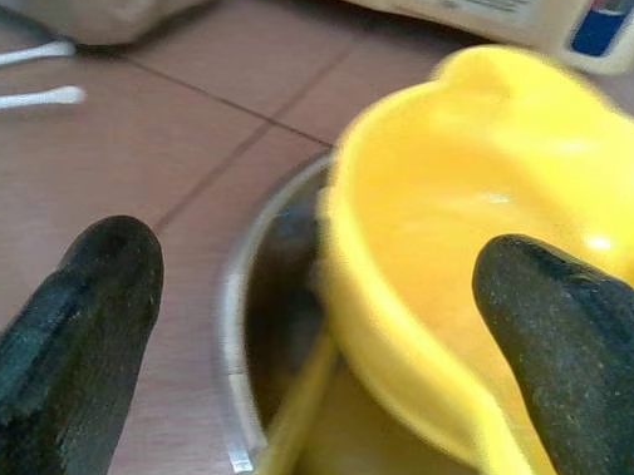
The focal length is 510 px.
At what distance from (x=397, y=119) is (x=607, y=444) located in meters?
0.10

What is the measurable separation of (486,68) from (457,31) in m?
0.14

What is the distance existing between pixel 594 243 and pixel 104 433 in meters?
0.15

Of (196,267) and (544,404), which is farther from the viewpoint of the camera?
(196,267)

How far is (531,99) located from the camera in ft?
0.55

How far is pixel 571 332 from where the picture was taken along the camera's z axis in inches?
2.91

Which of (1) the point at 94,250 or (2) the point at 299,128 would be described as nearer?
(1) the point at 94,250

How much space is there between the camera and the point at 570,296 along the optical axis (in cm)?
7.6

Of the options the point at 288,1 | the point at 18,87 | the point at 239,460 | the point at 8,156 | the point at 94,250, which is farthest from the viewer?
the point at 288,1

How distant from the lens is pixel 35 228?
168 mm

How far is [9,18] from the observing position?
0.801ft

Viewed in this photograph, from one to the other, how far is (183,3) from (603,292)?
0.756 feet

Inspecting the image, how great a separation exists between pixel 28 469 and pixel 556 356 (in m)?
0.07

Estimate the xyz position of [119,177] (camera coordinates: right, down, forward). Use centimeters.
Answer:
(-7.6, -2.3, 18.9)

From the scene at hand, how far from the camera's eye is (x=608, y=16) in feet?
0.75

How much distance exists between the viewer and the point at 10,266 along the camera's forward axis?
156 millimetres

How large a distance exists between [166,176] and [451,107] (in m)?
0.11

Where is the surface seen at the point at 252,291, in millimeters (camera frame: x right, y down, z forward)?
(-17, 14, 133)

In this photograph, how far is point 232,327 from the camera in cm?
12.5

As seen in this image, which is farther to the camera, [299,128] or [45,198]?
[299,128]

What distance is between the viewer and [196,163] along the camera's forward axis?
0.20 m

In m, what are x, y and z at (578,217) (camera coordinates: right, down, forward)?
(0.084, -0.007, 0.168)

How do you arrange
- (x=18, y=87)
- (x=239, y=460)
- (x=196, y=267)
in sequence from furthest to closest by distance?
(x=18, y=87)
(x=196, y=267)
(x=239, y=460)
